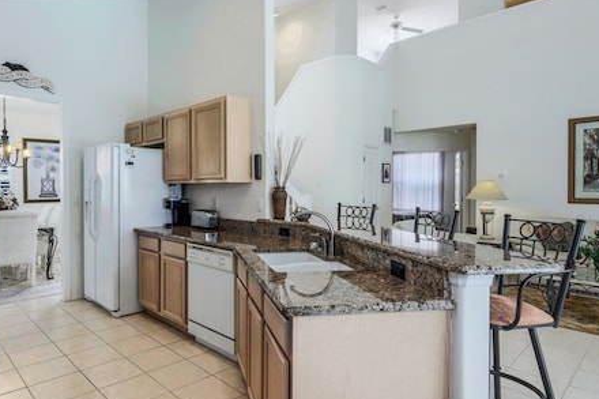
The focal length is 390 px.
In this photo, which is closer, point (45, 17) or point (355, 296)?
point (355, 296)

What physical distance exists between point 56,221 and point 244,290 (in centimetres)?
486

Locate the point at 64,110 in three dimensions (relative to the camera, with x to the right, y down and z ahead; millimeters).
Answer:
(-2744, -1032, 4170)

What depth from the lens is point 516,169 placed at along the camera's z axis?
6.01m

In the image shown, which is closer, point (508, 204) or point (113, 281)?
point (113, 281)

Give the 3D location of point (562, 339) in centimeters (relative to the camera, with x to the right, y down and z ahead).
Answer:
(221, 120, 365)

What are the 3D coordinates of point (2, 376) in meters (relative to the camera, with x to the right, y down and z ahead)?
(-2.10, 1.25, 2.48)

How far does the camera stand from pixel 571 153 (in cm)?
552

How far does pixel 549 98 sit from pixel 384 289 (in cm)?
527

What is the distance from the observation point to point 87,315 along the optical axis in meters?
3.77

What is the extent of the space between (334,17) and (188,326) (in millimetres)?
6127

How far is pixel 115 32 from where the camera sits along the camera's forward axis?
458 cm

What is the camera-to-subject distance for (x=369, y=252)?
218 centimetres

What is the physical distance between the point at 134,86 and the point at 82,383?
3.61 metres

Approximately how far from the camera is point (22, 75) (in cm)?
379

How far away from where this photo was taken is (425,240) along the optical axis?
7.30 feet

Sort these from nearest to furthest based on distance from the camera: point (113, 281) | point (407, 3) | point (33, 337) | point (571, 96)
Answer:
point (33, 337)
point (113, 281)
point (571, 96)
point (407, 3)

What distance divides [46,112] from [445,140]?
7.85m

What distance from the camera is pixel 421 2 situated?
8.07 m

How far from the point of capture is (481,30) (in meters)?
6.30

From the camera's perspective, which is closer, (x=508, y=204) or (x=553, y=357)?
(x=553, y=357)

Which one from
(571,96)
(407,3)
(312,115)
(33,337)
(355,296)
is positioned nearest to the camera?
(355,296)

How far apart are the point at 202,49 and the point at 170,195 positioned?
1.64m
